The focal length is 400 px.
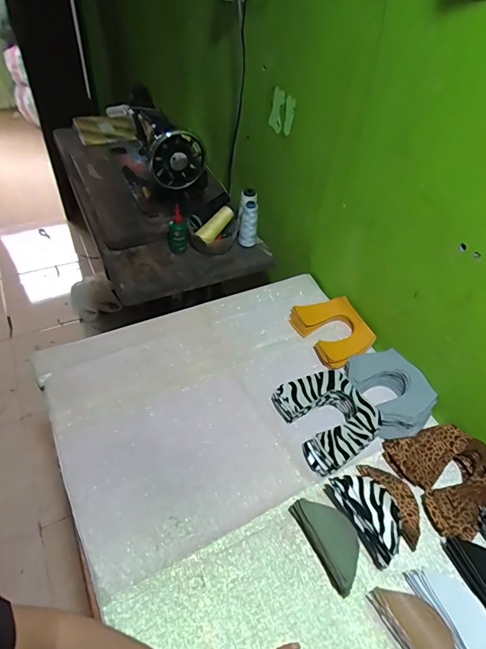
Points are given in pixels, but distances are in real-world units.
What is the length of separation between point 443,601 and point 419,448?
0.676ft

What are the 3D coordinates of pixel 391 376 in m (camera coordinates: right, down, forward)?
(0.273, 0.095, 0.738)

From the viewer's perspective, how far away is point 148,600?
50.8 centimetres

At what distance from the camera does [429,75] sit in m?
0.55

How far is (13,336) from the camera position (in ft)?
5.39

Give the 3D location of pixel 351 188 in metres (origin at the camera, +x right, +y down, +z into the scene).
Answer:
(0.204, -0.255, 0.753)

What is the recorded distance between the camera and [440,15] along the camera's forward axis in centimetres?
50.0

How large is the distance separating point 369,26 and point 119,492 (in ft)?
2.61

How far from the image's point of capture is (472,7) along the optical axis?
462 mm

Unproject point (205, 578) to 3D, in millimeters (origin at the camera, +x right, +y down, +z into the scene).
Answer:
(-50, 334, 529)

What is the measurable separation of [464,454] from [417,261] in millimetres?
318

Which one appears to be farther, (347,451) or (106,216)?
(106,216)

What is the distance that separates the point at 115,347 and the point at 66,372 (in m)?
0.09

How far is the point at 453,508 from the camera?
1.937 feet

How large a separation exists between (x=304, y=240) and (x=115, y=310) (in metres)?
1.04

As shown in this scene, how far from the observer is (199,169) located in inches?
37.82

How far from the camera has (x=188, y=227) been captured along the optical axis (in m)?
0.92

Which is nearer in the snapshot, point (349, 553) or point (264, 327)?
point (349, 553)

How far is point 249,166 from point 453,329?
2.225 ft

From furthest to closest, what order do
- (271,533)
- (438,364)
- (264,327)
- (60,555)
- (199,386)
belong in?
(60,555), (264,327), (199,386), (438,364), (271,533)

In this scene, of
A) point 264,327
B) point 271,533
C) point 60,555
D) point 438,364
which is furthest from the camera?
point 60,555

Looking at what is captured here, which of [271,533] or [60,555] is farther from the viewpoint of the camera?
[60,555]

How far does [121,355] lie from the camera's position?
75.4 centimetres
